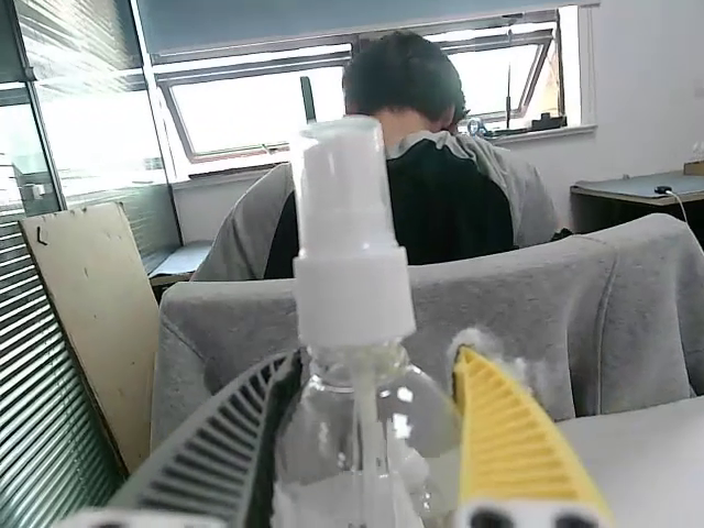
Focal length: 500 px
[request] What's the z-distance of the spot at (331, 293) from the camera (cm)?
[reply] 12.5 cm.
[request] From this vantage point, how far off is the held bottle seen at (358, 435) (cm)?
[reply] 12.4 cm.
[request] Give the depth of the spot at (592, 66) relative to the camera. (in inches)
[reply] 103.4 in.
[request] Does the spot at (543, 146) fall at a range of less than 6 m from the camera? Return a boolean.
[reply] True
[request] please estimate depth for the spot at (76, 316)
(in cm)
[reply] 106.7 cm.
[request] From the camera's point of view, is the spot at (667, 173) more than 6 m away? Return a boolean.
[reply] False
